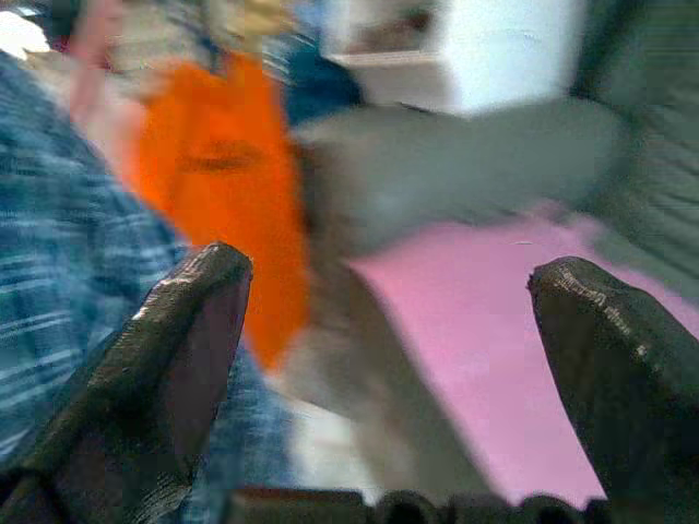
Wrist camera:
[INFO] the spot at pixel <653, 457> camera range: 6.4 cm
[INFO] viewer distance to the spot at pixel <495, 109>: 87.8 cm
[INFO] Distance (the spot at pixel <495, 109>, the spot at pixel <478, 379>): 57.9 cm
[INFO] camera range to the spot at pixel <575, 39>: 92.7 cm
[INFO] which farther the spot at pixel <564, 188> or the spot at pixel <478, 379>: the spot at pixel <564, 188>
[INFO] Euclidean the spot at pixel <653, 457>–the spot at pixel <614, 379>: 1.2 cm
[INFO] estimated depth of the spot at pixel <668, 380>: 6.1 cm
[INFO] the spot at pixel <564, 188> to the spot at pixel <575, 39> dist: 34.1 cm
